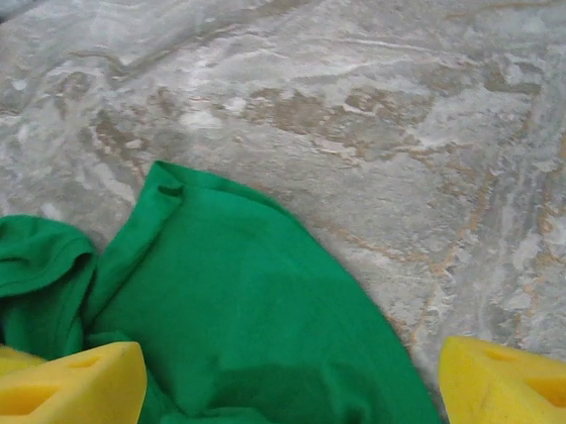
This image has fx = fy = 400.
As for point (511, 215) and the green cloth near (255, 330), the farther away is the green cloth near (255, 330).
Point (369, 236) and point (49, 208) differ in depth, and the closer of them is point (369, 236).
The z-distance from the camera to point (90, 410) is seven centimetres.
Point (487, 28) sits twenty-one centimetres from the camera.
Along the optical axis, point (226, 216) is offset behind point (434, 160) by five centimetres.
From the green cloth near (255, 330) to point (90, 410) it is fourteen centimetres.
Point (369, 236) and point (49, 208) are twenty-seven centimetres apart.
